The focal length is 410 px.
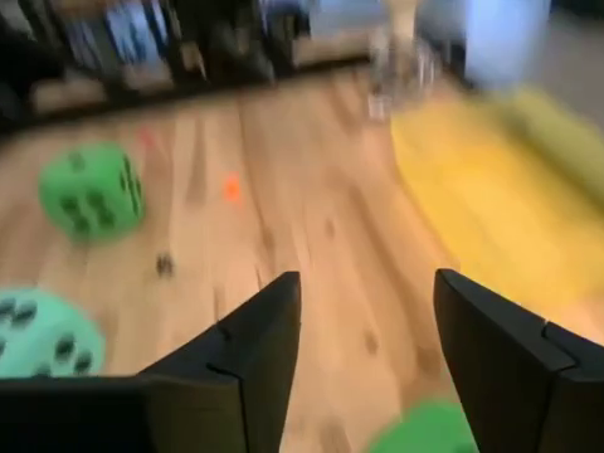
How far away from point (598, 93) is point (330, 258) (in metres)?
2.555

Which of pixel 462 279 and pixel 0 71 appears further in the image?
pixel 0 71

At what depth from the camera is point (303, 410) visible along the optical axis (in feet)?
0.997

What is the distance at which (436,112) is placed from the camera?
47.0 cm

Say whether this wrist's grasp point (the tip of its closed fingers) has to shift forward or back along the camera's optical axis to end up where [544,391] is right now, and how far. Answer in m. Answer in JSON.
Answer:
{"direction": "back", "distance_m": 0.050}

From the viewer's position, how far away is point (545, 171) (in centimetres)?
45.4

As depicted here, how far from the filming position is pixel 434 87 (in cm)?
63.8

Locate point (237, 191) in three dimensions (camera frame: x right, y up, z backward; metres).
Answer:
(-0.077, 0.042, -0.509)

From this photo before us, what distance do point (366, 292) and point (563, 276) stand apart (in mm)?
161

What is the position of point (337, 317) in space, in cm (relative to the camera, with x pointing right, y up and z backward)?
(3.2, -7.9, -35.7)

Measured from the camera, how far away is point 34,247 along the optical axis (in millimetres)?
484

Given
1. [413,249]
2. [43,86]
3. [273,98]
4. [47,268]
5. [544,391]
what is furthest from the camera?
[43,86]

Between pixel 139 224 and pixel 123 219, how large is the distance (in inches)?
0.95

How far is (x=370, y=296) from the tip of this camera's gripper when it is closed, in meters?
0.268

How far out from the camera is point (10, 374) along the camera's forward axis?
0.278 metres

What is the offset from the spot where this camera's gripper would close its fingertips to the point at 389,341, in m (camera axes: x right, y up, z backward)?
(0.052, -0.077, -0.225)

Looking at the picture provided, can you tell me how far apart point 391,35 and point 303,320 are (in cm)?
46.0

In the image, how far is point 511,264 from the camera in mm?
368

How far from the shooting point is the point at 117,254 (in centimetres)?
45.7

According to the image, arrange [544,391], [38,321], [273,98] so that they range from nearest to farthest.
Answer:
[544,391] → [38,321] → [273,98]

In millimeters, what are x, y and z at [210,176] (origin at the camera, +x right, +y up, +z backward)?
(-116, 64, -541)

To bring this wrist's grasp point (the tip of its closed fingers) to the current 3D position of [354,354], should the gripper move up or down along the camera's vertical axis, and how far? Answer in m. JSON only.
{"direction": "down", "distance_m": 0.085}

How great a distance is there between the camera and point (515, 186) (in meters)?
0.445

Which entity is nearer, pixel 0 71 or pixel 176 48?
pixel 176 48

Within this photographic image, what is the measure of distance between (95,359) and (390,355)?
236 mm

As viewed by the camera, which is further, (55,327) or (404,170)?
(404,170)
